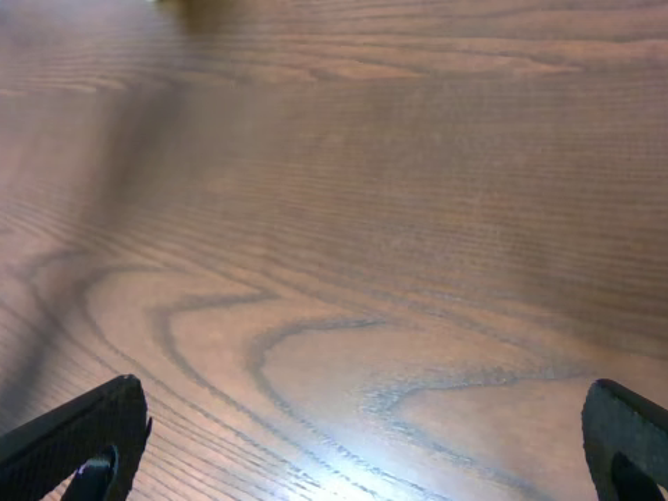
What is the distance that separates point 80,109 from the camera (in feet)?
1.736

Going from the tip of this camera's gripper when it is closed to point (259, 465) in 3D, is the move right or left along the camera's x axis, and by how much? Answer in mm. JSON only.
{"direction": "left", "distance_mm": 49}

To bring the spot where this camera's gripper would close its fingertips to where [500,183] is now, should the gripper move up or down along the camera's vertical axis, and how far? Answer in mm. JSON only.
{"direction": "up", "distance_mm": 75}

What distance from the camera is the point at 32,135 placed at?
0.558 m

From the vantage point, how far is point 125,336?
362 mm

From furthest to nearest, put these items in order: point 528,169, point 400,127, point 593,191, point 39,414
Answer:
1. point 39,414
2. point 400,127
3. point 528,169
4. point 593,191

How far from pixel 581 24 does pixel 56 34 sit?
2.186 feet

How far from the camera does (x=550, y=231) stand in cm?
24.1

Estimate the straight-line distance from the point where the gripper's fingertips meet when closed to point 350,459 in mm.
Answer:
173

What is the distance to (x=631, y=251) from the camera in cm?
21.9

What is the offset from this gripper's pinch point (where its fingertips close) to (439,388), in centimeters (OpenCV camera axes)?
(5.1, 4.0, 14.4)

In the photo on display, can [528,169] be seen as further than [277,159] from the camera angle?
No

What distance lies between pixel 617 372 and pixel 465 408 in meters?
0.074

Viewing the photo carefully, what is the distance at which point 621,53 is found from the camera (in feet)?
0.843

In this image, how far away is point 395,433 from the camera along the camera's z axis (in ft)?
0.792

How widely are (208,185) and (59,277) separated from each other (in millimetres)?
176

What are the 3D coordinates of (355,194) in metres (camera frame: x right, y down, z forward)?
(0.015, -0.039, 0.310)

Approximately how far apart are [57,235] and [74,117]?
0.510 ft

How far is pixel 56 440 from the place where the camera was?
0.238ft

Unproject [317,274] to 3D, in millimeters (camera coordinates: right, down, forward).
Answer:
(-10, 16, 300)

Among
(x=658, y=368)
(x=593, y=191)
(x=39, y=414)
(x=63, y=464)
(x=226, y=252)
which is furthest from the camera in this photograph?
(x=39, y=414)

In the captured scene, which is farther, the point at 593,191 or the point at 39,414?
the point at 39,414

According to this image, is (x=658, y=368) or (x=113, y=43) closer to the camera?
(x=658, y=368)

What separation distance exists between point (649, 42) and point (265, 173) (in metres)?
0.267

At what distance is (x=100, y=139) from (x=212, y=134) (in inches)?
6.22

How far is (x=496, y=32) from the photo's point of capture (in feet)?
0.996

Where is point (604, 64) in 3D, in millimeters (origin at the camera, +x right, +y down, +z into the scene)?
(162, -111, 259)
